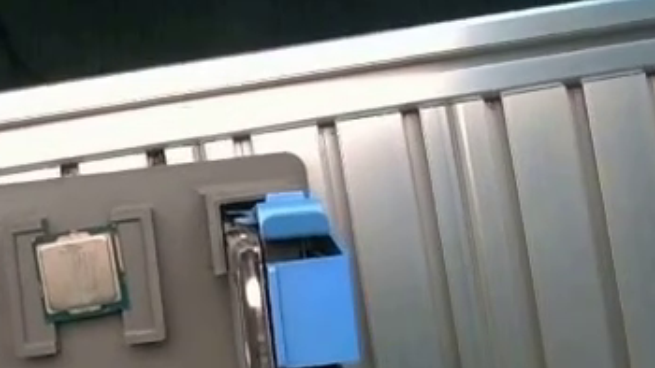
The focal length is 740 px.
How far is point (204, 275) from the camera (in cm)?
32.9
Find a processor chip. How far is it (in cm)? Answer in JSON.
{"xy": [79, 264], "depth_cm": 31.7}
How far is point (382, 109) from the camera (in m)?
0.346
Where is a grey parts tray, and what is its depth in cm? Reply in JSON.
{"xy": [42, 316], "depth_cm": 31.9}
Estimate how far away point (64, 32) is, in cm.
117.0
